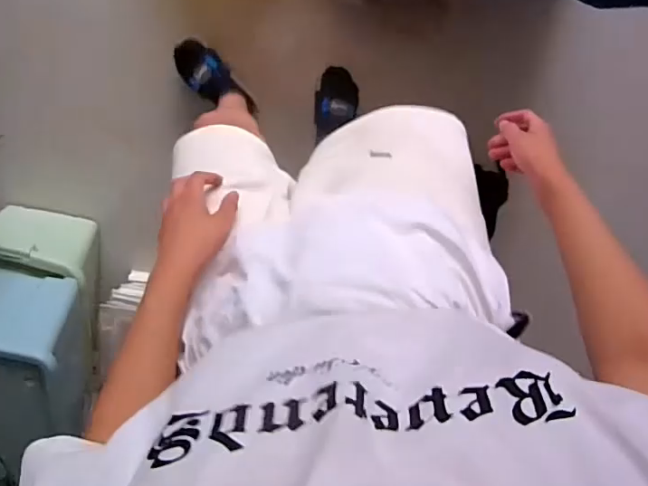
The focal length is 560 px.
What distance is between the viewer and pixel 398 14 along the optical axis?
127.1 centimetres

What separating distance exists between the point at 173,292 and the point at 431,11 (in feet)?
3.334

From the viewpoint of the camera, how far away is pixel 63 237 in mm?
1313

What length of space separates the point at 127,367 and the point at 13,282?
2.612 ft

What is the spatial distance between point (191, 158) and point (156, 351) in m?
0.401

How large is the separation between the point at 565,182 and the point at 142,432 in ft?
1.637

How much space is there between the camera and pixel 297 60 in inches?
54.30

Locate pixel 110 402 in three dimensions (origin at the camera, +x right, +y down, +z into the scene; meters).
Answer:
(-0.198, 0.156, 0.484)

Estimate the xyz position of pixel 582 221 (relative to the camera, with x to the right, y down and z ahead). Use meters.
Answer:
(0.259, -0.014, 0.516)

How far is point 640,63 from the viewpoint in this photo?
1.898 meters

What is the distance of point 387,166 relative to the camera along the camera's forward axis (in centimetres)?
71.2

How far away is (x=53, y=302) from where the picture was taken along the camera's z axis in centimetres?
109.6

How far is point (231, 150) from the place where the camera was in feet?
2.708

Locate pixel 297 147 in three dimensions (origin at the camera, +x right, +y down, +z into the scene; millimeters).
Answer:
(-70, -257, 1481)

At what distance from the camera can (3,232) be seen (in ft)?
3.923

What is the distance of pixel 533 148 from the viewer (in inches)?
24.90
